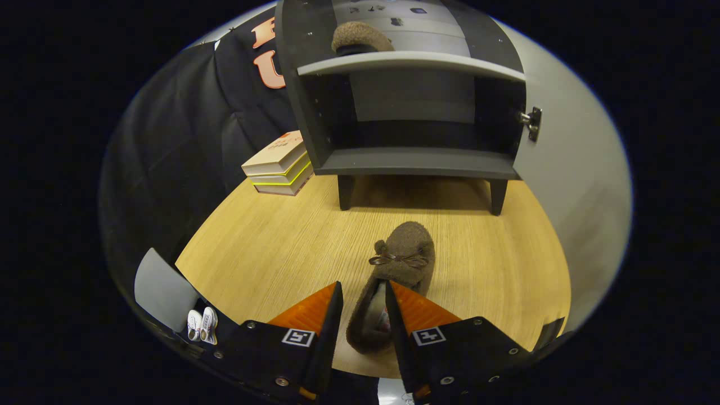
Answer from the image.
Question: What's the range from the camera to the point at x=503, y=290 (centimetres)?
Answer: 20.6 cm or so.

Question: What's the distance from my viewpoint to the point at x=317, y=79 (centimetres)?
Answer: It's 25.3 cm away.

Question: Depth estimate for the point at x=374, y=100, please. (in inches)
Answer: It's roughly 17.8 in from the lens.

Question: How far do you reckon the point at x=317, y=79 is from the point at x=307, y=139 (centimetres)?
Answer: About 14.8 cm, straight-line.

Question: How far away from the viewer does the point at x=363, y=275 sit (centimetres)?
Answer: 27.7 cm, roughly.

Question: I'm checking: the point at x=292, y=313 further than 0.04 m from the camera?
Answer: Yes

